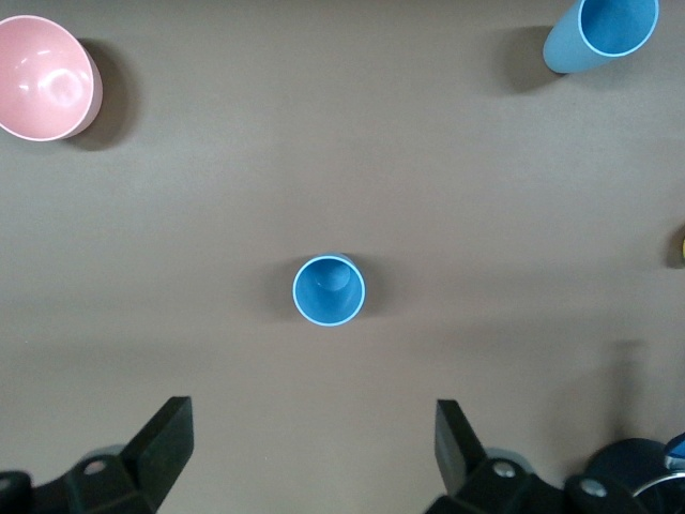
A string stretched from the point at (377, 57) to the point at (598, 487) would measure 51.4 centimeters.
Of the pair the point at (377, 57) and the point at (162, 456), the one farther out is the point at (377, 57).
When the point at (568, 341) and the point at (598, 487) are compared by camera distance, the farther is the point at (568, 341).
